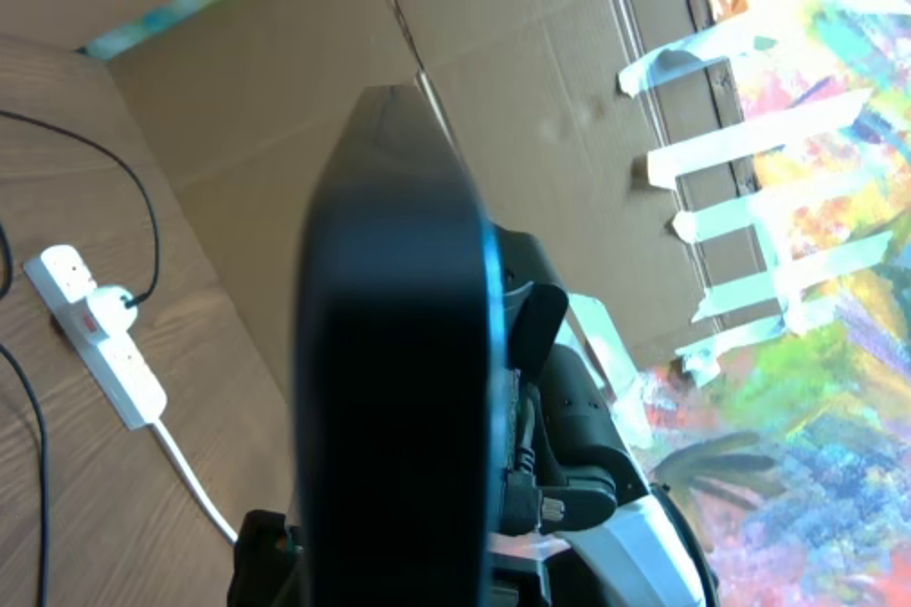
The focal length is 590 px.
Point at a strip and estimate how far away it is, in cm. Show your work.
Pixel: (814, 117)
Edge pixels: (649, 174), (864, 102)
Span in the image = √((864 - 649)² + (174 - 102)²) = 227 px
Actual span ≈ 32.2 cm
Depth = focal length · actual span / span in the image = 590 · 32.2 / 227 = 83.7 cm
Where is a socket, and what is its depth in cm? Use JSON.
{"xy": [62, 278], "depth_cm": 58.8}
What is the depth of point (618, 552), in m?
0.344
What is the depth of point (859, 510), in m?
1.087
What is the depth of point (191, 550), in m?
0.651
